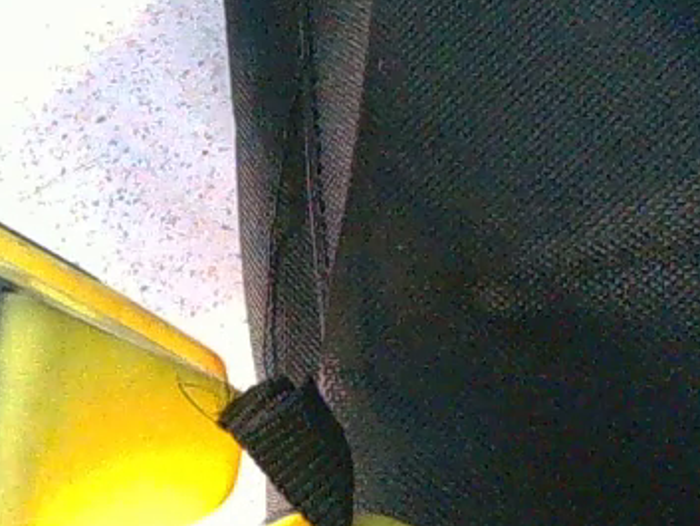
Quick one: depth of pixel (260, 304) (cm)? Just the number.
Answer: 16.7
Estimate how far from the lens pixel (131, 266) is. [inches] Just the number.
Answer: 11.8
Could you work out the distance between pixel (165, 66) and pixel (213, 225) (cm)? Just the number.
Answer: 7.4
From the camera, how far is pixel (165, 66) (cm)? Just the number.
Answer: 31.5
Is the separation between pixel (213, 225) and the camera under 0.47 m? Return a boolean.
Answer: true
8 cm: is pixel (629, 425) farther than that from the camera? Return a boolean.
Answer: true
